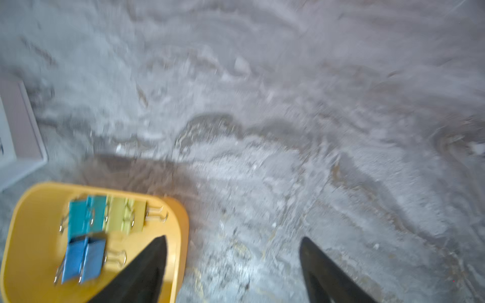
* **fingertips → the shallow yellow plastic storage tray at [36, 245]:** 14.4 in.
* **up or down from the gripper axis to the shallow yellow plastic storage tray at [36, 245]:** Down.
